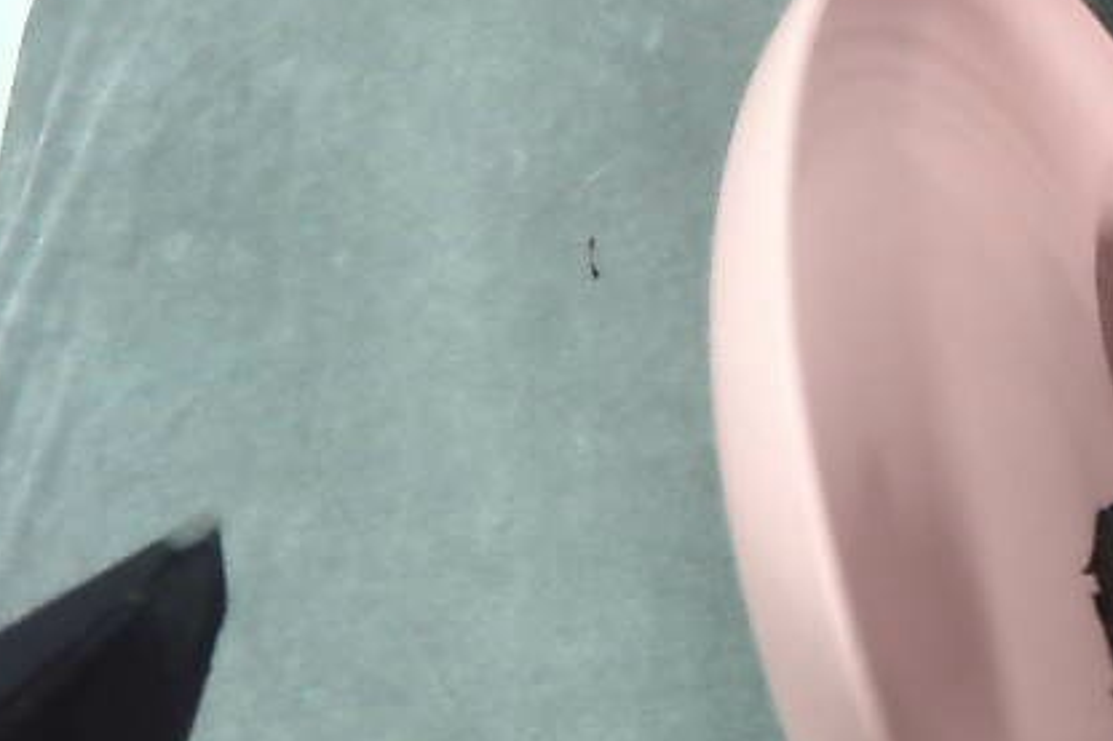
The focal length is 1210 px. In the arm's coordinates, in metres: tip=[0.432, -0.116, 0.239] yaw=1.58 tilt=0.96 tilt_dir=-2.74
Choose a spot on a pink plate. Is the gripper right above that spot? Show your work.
Pink plate: at (972, 338)
Where the gripper would land: (742, 584)
Error right in the image ≈ 0.014 m
Error up in the image ≈ 0.056 m
Image right, in the arm's axes = (cos(yaw), sin(yaw)) = (cos(1.58), sin(1.58)) = (-0.009, 1.000)
Image up, in the arm's axes = (-sin(yaw), cos(yaw)) = (-1.000, -0.009)
Move = error right × image right + error up × image up = 0.014 × (-0.009, 1.000) + 0.056 × (-1.000, -0.009) = (-0.056, 0.013) m
Target = tip + move = (0.432, -0.116) + (-0.056, 0.013) = (0.376, -0.103) m
Distance to move = √((-0.056)² + 0.013²) = 0.057 m
Lined up (within 0.02 m)? 0.057 ≥ 0.02, so no
